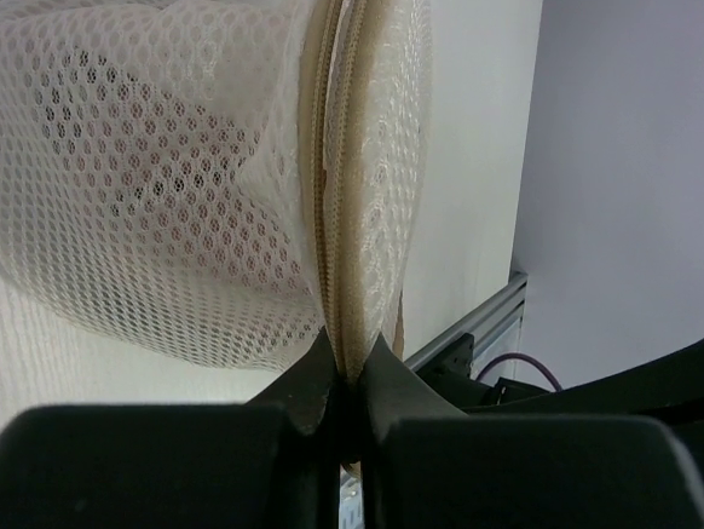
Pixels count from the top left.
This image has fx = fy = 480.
The scene depth at the spot at pixel x=229, y=62 is 138mm.
Measured from the camera, the closer of the spot at pixel x=437, y=162 and the spot at pixel x=607, y=242 is the spot at pixel x=437, y=162.
The distance between the lens and the spot at pixel x=30, y=18 is 143mm.
Out of the spot at pixel x=174, y=216 and the spot at pixel x=335, y=268, the one further from the camera is the spot at pixel x=174, y=216.
The distance between the lens and the spot at pixel x=142, y=225 is 154mm.
The real-world distance between the spot at pixel x=142, y=225 and the spot at pixel x=229, y=62 is approximately 59mm.
Measured in 3D, the distance from the spot at pixel x=607, y=242 to the spot at pixel x=437, y=162 is 344mm.
